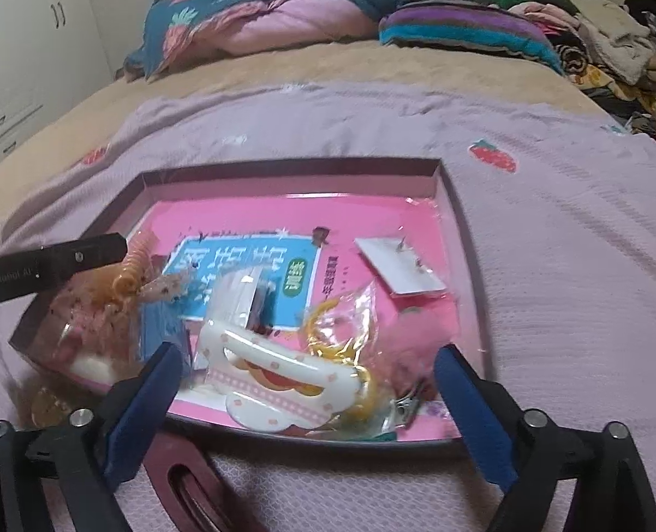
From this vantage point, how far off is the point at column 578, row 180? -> 28.3 cm
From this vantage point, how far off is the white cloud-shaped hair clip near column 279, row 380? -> 13.8 cm
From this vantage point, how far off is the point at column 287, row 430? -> 12.9 cm
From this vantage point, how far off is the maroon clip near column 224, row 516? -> 11.4 cm
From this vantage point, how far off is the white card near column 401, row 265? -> 21.4 cm
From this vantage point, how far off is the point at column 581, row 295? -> 18.8 cm
